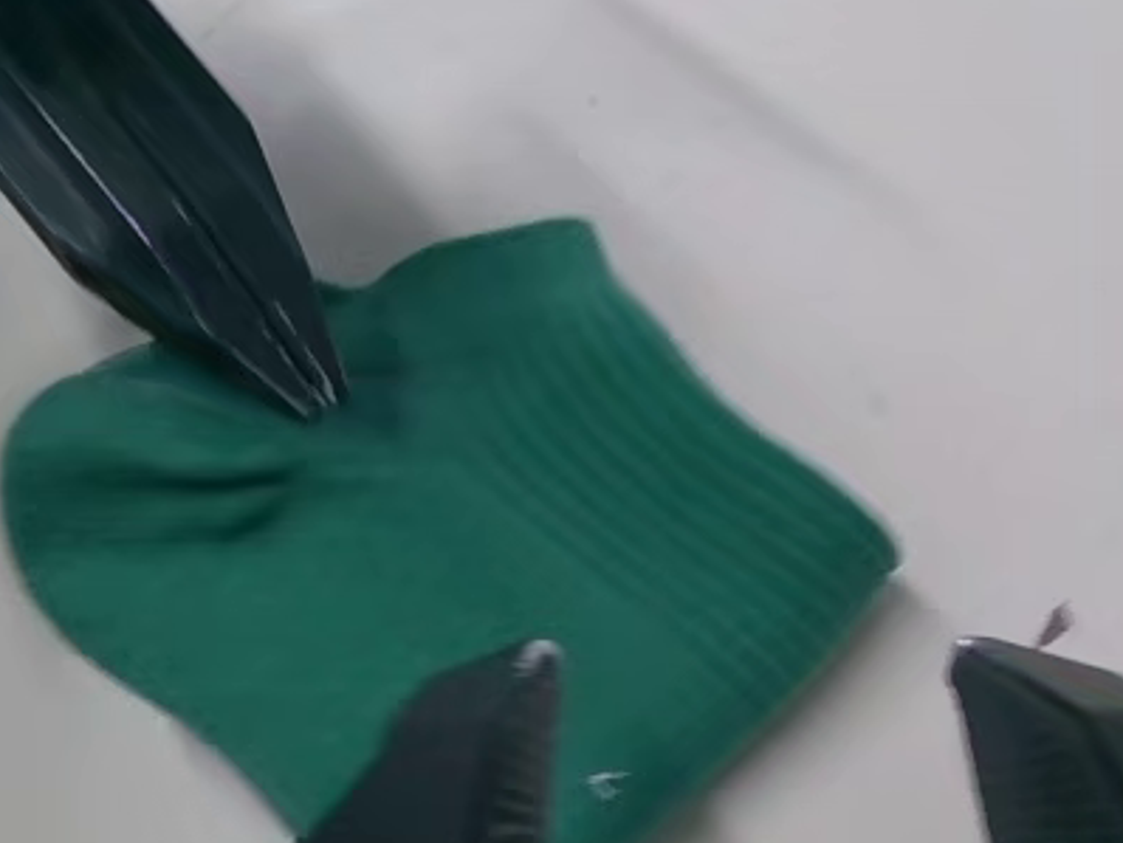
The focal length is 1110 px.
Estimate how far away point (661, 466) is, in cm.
15.8
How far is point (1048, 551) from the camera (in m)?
0.154
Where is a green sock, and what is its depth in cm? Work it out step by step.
Position in the image: (529, 477)
Opposite edges: (215, 744), (650, 322)
Size in the image = sqrt((650 - 215)^2 + (744 - 322)^2) = 606 px
True size: about 8.8 cm
Depth = focal length * true size / size in the image = 1110 * 8.8 / 606 = 16.1 cm
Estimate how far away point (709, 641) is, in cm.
14.1
